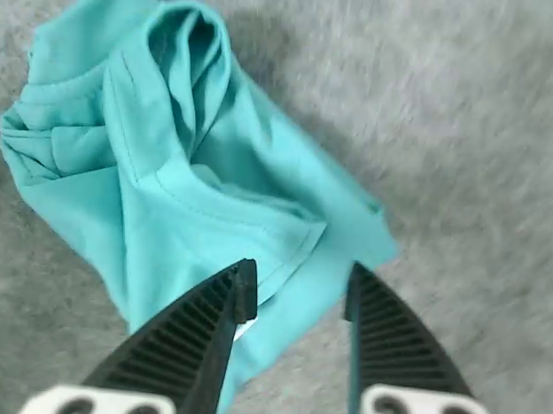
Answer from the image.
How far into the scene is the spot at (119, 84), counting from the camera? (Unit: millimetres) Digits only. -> 143
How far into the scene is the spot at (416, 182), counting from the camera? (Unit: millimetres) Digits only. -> 183
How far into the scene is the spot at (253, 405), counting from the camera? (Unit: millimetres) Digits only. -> 221
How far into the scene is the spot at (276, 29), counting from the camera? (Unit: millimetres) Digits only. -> 163
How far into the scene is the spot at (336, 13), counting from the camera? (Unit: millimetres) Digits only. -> 162
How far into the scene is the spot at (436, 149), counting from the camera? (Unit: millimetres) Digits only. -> 179
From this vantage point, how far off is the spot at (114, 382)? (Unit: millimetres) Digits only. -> 79
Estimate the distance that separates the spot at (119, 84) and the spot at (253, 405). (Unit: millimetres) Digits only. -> 177
